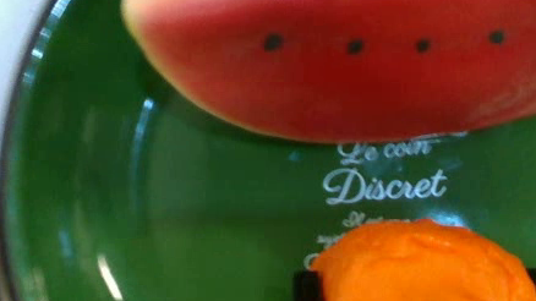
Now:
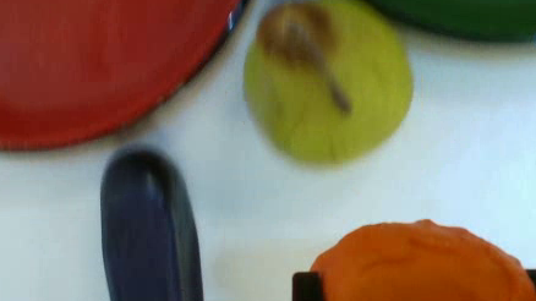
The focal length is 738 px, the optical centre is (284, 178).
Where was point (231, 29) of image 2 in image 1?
out of view
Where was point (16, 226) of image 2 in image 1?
out of view
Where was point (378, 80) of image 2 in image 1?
out of view
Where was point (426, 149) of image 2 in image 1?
out of view
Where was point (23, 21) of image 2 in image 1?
out of view
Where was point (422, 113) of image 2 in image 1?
out of view
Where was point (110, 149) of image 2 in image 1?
out of view
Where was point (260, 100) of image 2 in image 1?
out of view
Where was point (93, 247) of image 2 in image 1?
out of view
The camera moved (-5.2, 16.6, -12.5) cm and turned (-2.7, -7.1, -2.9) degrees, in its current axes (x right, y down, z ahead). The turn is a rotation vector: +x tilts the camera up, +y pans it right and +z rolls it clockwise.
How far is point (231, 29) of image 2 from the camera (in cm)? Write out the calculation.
Same point in image 1: out of view, so can't triangulate
Depth ≈ 35.2 cm
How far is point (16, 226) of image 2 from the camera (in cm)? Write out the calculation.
Same point in image 1: out of view, so can't triangulate
Depth ≈ 39.7 cm
